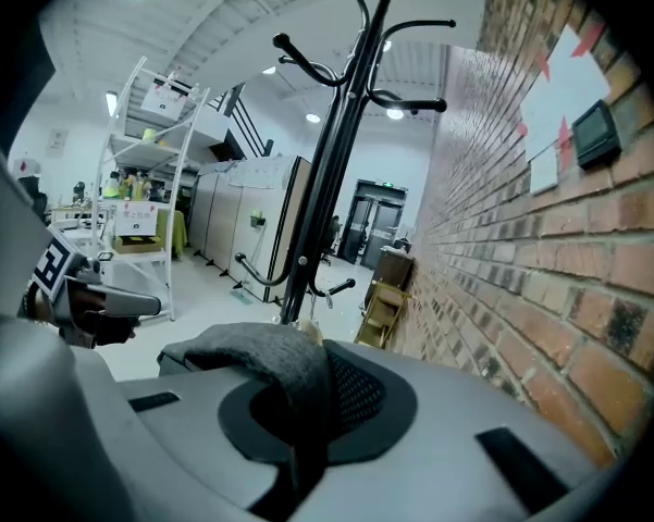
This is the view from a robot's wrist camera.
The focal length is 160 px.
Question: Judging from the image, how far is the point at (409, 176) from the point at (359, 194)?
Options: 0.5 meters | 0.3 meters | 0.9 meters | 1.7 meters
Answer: 1.7 meters

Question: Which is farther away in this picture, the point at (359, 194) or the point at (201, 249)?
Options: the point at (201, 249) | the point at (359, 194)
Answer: the point at (359, 194)

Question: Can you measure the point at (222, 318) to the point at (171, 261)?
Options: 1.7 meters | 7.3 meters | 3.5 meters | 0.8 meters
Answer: 1.7 meters

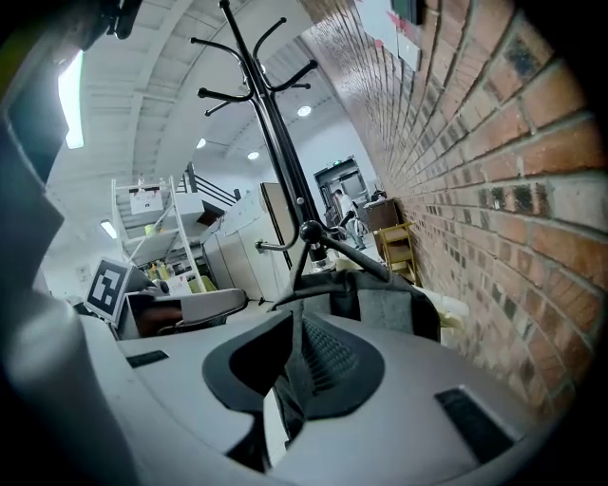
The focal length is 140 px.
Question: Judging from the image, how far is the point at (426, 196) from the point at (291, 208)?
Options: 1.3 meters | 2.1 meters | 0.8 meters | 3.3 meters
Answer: 0.8 meters

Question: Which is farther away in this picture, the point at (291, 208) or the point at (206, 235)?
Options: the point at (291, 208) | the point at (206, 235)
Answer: the point at (206, 235)

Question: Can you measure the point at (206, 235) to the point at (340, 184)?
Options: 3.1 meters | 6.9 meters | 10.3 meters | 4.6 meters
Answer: 4.6 meters

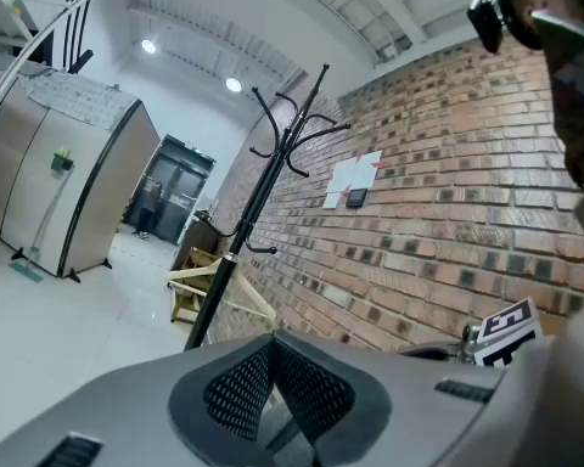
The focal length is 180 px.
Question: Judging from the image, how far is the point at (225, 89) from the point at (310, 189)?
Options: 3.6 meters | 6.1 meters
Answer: 6.1 meters

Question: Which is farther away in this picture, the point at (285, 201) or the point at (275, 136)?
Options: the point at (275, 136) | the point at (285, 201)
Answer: the point at (285, 201)

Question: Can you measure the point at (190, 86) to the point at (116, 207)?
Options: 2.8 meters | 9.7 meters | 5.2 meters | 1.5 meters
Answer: 5.2 meters

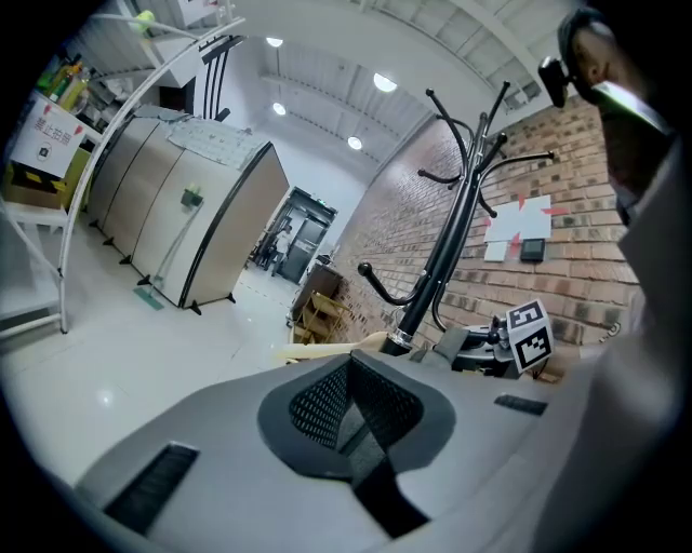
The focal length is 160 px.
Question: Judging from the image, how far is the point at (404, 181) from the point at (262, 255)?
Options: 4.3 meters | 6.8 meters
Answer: 4.3 meters

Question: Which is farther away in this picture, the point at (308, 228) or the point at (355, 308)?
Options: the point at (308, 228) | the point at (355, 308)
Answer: the point at (308, 228)

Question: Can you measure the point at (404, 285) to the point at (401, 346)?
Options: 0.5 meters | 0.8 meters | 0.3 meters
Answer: 0.8 meters

